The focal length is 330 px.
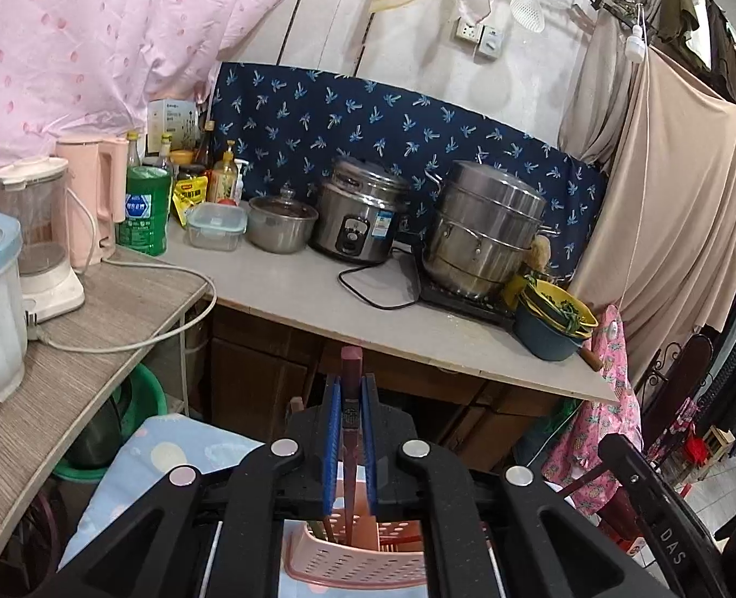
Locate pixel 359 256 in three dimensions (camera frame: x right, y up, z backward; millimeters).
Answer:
(-23, 113, -878)

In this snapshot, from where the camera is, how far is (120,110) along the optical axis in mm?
543

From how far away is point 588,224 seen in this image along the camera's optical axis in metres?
0.983

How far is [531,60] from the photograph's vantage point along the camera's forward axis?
90.6 centimetres

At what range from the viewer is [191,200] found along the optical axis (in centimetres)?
80.9

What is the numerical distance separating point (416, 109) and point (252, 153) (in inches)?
22.98

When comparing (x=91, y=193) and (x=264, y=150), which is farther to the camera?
(x=264, y=150)

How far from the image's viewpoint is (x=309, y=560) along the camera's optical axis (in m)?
0.218

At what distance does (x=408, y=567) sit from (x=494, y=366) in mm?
521

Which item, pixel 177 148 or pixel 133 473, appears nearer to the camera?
pixel 133 473

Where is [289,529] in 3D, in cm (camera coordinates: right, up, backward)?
(-8.4, -25.9, -30.1)

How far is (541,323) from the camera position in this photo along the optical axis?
2.435 ft

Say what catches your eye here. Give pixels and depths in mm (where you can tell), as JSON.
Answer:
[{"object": "pink holder", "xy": [349, 557], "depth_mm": 203}, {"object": "dark red chopstick", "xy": [352, 373]}, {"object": "crowded tabletop", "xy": [296, 280], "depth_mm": 736}]

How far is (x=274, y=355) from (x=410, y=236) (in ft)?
2.086

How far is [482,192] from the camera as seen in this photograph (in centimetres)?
72.2

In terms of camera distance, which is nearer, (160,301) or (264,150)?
(160,301)

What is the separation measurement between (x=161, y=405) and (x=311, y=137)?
90.6 cm

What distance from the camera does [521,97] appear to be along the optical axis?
3.220ft
